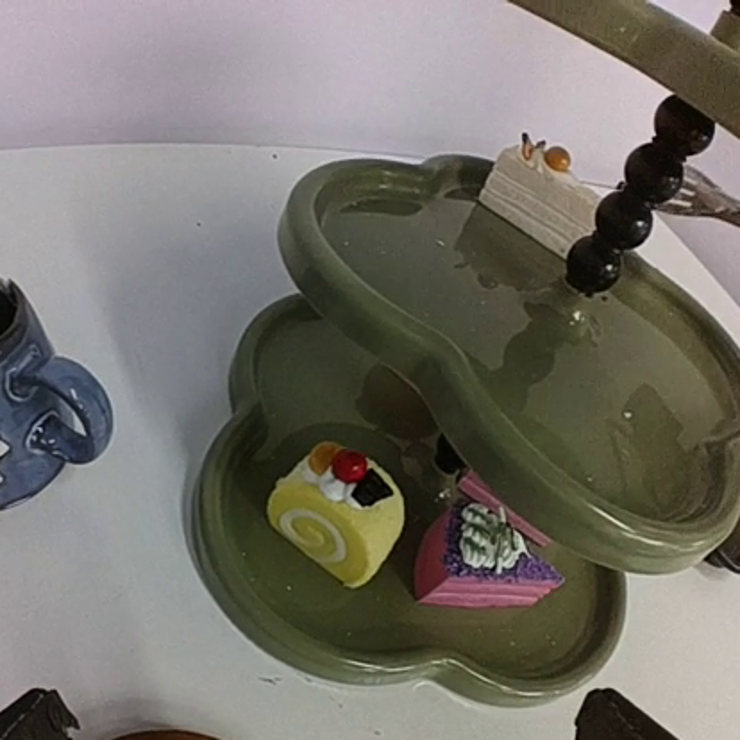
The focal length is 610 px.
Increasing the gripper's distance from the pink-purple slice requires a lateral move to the left.
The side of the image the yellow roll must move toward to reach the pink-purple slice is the right.
